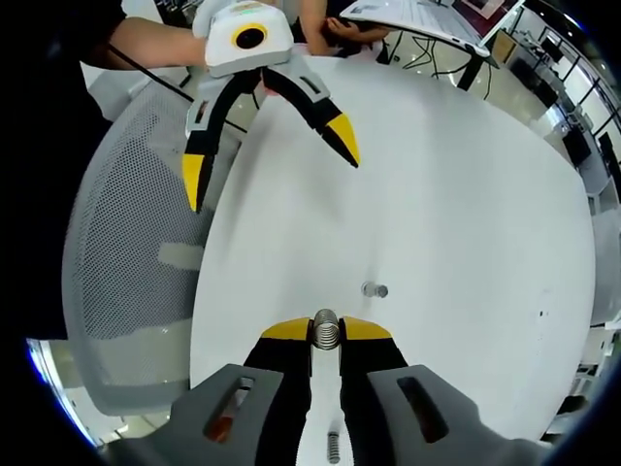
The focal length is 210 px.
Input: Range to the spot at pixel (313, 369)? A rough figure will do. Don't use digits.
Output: twenty centimetres
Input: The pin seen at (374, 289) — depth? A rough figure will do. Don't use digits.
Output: seventeen centimetres
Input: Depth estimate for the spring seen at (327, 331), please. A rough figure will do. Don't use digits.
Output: ten centimetres
